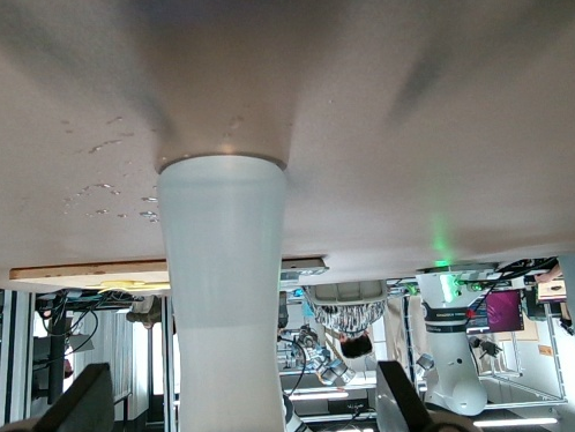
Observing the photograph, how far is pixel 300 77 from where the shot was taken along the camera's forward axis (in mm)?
150

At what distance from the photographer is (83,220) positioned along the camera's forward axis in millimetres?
350

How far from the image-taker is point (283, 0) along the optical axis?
11.0 cm

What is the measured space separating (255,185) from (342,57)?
0.328ft

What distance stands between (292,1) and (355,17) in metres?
0.019

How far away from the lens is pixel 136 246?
1.652 feet

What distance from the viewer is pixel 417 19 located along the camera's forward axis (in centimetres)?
12.2

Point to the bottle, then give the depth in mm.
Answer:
(222, 306), 221 mm

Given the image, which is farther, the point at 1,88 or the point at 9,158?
the point at 9,158

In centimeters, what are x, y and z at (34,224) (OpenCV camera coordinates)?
(-20.4, 0.7, 35.2)

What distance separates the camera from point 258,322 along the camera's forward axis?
0.222m

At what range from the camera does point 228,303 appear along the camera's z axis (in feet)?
0.723

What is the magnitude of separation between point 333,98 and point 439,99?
0.142 ft

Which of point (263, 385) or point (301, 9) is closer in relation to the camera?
point (301, 9)

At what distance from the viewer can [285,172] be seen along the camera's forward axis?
258 mm

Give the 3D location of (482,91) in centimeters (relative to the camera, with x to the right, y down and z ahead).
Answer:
(7.4, -4.7, 17.0)

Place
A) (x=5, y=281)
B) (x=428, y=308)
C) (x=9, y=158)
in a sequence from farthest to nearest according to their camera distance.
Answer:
(x=428, y=308)
(x=5, y=281)
(x=9, y=158)
